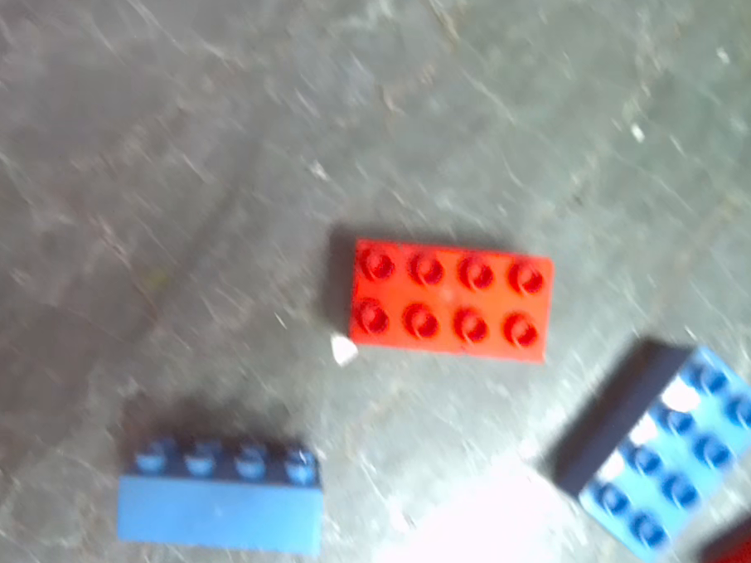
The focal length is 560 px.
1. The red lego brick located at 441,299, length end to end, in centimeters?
6.4 cm
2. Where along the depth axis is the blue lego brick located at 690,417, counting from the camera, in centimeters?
18.4 cm
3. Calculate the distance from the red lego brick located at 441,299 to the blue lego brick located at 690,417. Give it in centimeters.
9.0 cm
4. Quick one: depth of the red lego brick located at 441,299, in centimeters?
18.3 cm
